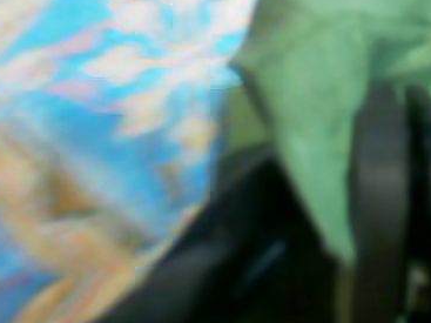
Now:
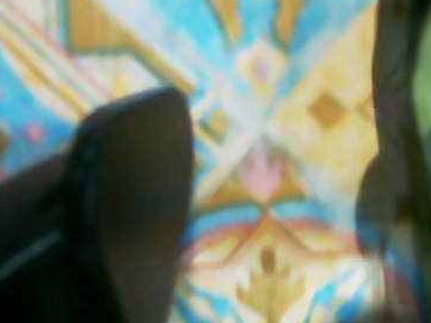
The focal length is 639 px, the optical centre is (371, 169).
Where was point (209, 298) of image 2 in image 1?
out of view
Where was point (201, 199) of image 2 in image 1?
out of view
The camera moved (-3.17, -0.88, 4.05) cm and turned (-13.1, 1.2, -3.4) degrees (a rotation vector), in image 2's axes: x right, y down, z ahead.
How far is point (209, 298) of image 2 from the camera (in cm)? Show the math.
Same point in image 1: out of view, so can't triangulate
Estimated depth ≈ 15.4 cm
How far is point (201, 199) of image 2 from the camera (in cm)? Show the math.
Same point in image 1: out of view, so can't triangulate
Estimated depth ≈ 15.2 cm
